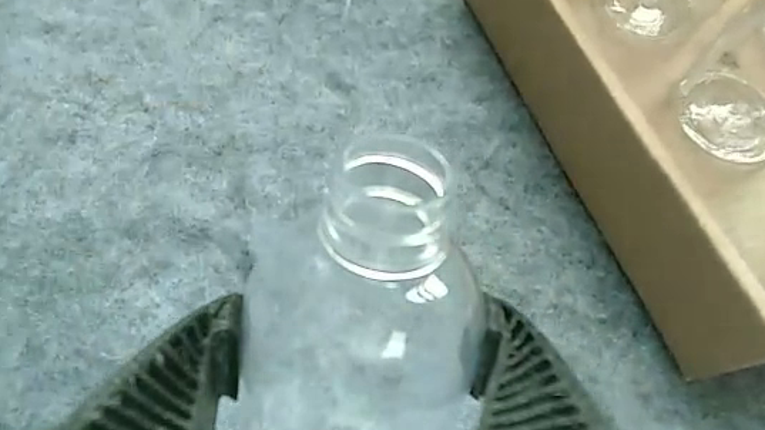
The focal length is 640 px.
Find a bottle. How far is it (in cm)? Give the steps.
Position in the image: (363, 316)
Endpoints: (244, 330), (481, 338)
Span in the image = sqrt((481 - 244)^2 + (338 - 330)^2) = 237 px
True span: about 4.1 cm
Distance = focal length * true span / span in the image = 640 * 4.1 / 237 = 11.1 cm
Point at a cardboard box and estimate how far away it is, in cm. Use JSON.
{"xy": [677, 211], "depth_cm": 16.8}
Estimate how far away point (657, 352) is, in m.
0.191
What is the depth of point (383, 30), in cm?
23.3
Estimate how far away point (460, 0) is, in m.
0.242
